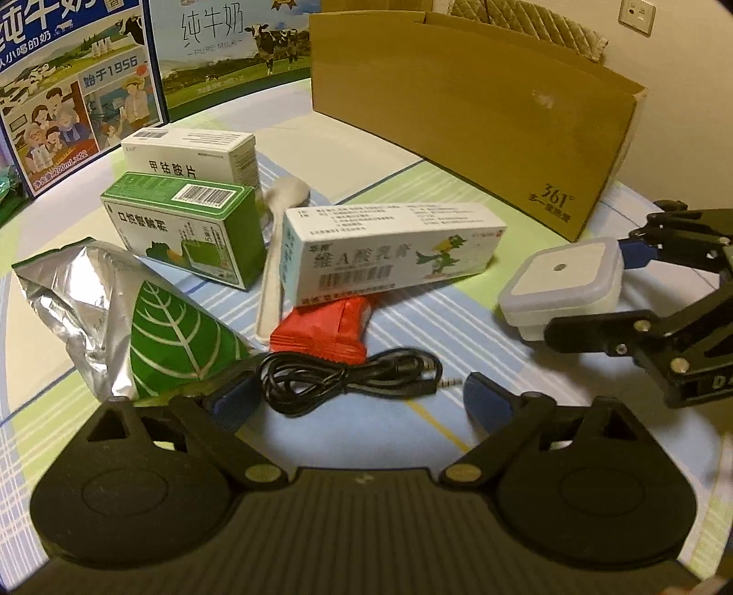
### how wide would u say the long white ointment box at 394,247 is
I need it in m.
0.043

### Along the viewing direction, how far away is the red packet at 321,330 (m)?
0.157

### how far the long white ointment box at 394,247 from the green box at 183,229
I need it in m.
0.116

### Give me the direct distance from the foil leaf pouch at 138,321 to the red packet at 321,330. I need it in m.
0.086

